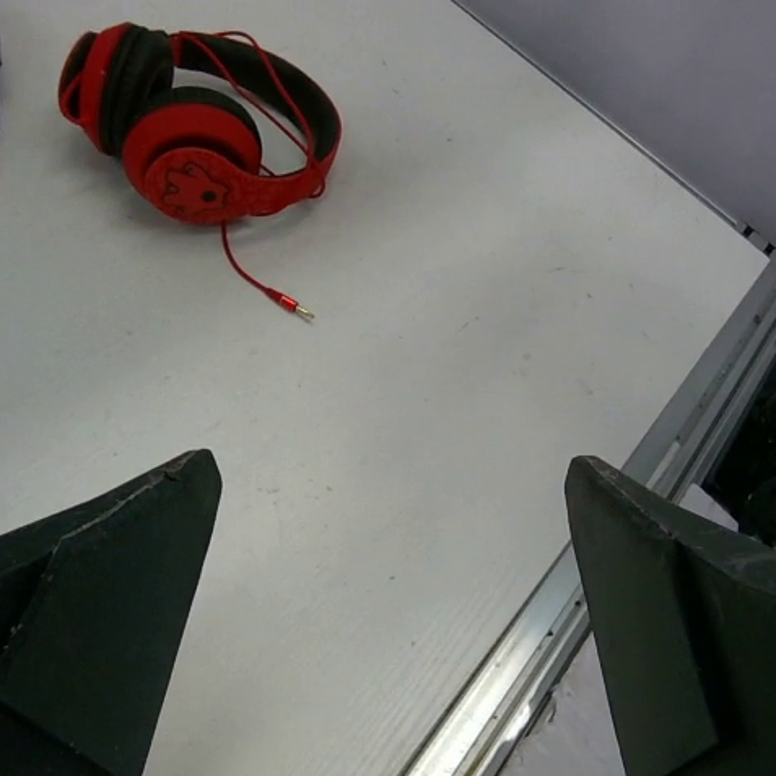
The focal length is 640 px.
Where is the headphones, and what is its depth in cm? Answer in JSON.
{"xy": [187, 142], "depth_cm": 39.6}
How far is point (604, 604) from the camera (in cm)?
12.4
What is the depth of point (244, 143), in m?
0.413
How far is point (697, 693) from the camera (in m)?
0.083
